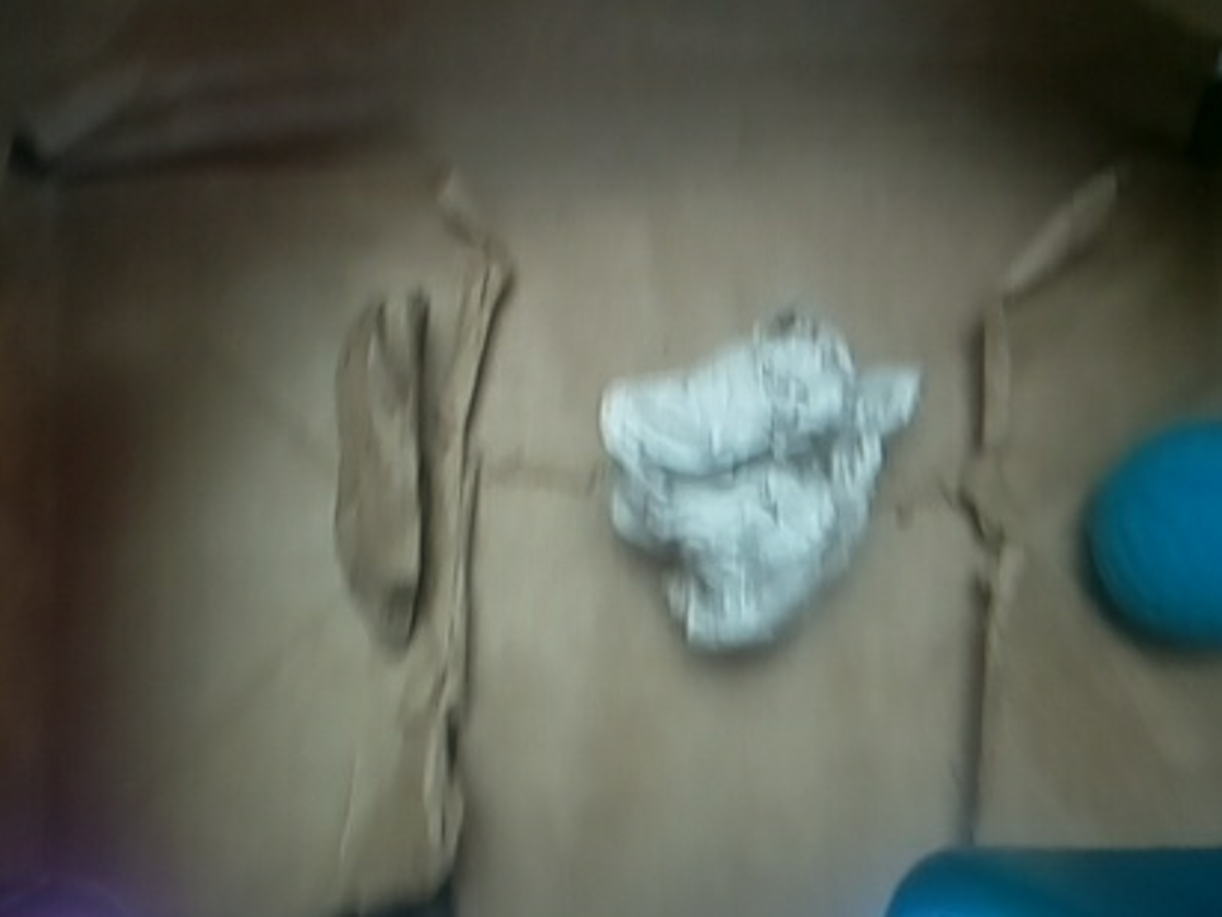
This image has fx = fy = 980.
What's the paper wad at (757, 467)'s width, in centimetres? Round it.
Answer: I'd estimate 5 centimetres.
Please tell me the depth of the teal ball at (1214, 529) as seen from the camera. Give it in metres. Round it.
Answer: 0.15 metres from the camera.
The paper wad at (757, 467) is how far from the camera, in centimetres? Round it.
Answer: Close to 15 centimetres.
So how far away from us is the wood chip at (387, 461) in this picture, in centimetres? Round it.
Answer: Its depth is about 17 centimetres.
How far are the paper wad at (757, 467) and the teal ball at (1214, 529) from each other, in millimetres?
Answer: About 79 millimetres.
